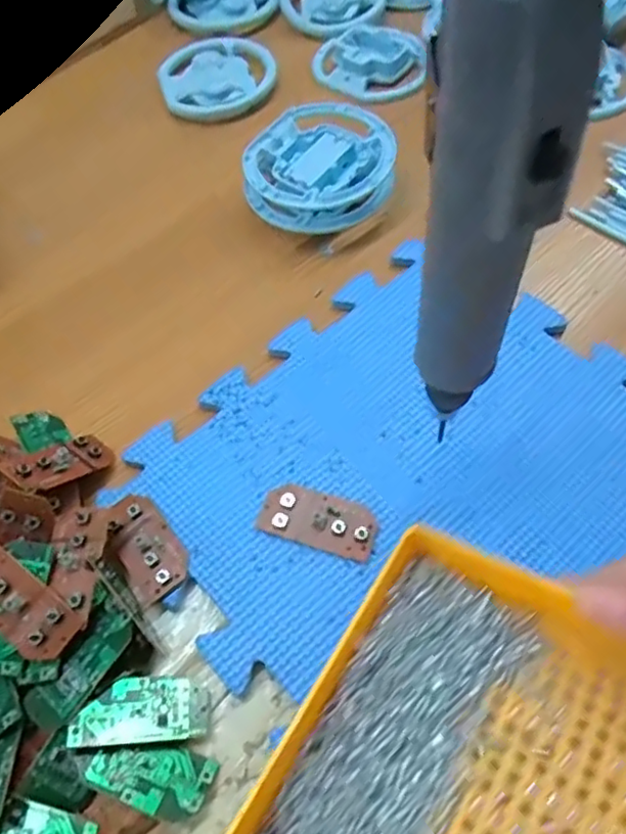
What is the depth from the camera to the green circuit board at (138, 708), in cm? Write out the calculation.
Edges: (68, 725), (209, 714)
True size across the view ≈ 6.5 cm
Size in the image = √((209 − 68)² + (725 − 714)²) = 141 px
Focal length ≈ 620 px
Depth = focal length × true size / size in the image = 620 × 6.5 / 141 = 28.6 cm
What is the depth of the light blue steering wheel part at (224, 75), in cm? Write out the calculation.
Edges: (156, 78), (276, 78)
True size across the view ≈ 10.4 cm
Size in the image = 276 − 156 = 120 px
Depth = focal length × true size / size in the image = 620 × 10.4 / 120 = 53.7 cm
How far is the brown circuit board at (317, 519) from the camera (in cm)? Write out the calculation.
Edges: (263, 503), (375, 540)
True size across the view ≈ 6.1 cm
Size in the image = √((375 − 263)² + (540 − 503)²) = 118 px
Depth = focal length × true size / size in the image = 620 × 6.1 / 118 = 32.1 cm
